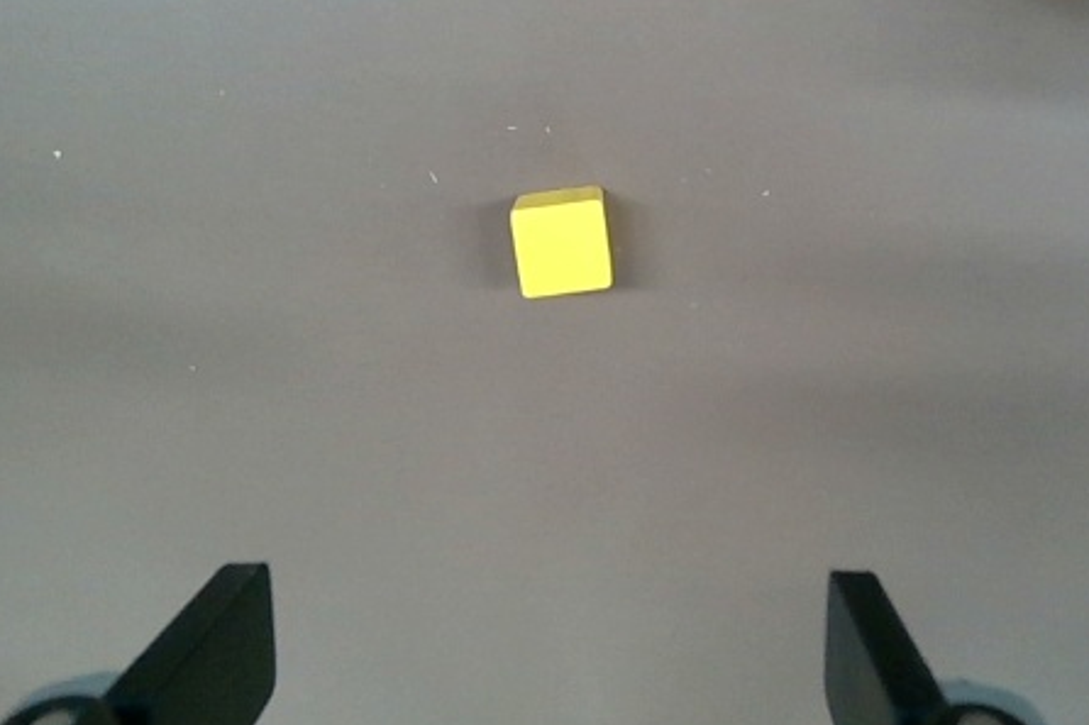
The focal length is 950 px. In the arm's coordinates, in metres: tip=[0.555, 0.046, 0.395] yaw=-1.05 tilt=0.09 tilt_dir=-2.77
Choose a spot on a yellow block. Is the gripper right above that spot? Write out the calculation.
Yellow block: at (557, 223)
Spot straight below the gripper: (602, 228)
Gap right in the image ≈ -0.024 m
Gap up in the image ≈ 0.004 m
Image right, in the arm's axes = (cos(yaw), sin(yaw)) = (cos(-1.05), sin(-1.05)) = (0.498, -0.867)
Image up, in the arm's axes = (-sin(yaw), cos(yaw)) = (0.867, 0.498)
Move = gap right × image right + gap up × image up = -0.024 × (0.498, -0.867) + 0.004 × (0.867, 0.498) = (-0.008, 0.023) m
Goal = tip + move = (0.555, 0.046) + (-0.008, 0.023) = (0.547, 0.069) m
Distance to move = √((-0.008)² + 0.023²) = 0.024 m
Lined up (within 0.02 m)? 0.024 ≥ 0.02, so no
